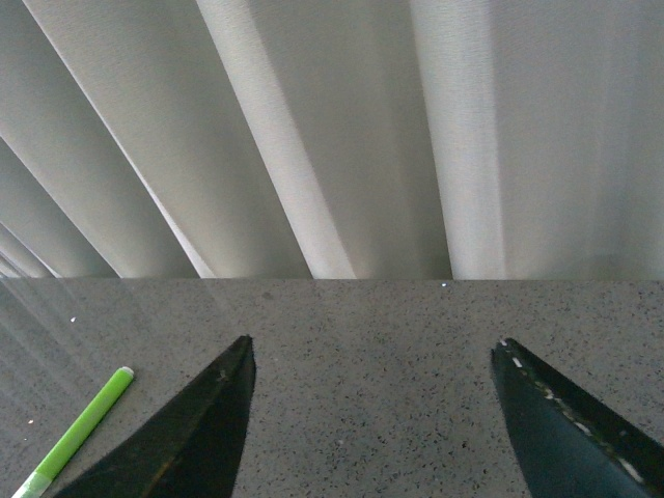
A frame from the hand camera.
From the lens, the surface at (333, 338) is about 359 millimeters away.
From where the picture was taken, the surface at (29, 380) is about 446 millimeters away.
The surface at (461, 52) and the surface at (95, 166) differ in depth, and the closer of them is the surface at (461, 52).
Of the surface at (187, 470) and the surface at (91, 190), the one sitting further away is the surface at (91, 190).
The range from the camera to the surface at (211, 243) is 451 millimeters.
